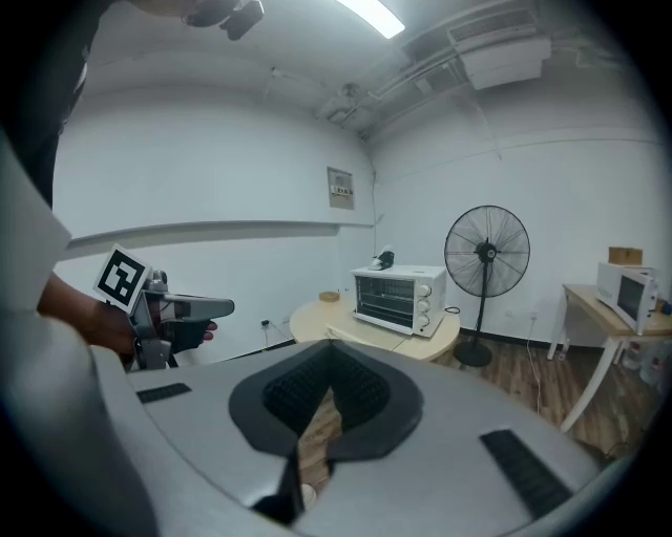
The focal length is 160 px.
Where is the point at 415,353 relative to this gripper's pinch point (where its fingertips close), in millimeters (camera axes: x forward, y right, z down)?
(382, 301, 274)

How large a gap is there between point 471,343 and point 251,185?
2872 mm

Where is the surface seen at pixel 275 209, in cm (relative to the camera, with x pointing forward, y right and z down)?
(151.5, -58.9, -55.3)

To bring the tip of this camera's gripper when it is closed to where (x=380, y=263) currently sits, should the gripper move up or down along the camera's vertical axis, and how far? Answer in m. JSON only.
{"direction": "up", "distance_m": 0.051}

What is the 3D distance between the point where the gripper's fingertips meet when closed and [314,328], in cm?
72.0

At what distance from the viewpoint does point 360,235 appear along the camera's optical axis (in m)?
2.296

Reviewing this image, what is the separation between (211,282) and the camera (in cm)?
129.3

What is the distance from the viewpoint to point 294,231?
1806 millimetres

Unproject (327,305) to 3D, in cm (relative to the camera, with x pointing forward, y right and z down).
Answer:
(108.4, -4.6, 29.6)

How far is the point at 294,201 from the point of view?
1.634m

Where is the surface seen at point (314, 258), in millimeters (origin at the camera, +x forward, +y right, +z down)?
(1971, -240, -62)

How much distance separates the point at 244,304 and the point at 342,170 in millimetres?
2089

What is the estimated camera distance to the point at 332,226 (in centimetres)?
213.0

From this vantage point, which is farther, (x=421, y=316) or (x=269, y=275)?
(x=269, y=275)

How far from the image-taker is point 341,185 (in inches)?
80.90

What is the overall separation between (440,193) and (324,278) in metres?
1.821

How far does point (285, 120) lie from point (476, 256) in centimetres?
251.7

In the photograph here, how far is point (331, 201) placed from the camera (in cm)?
194.2

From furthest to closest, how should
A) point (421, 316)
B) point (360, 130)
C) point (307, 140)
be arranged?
point (360, 130), point (307, 140), point (421, 316)

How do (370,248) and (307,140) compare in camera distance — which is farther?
(370,248)

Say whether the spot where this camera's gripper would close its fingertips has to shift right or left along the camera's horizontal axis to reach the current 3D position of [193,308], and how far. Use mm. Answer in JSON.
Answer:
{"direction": "left", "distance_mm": 176}

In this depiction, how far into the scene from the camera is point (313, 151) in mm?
1743

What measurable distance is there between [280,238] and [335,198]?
88.0cm

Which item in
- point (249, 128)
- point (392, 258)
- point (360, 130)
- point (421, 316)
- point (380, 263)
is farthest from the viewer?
point (360, 130)

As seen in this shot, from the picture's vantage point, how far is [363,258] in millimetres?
2343

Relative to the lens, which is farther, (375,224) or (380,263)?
(375,224)

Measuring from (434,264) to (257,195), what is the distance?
2.156 meters
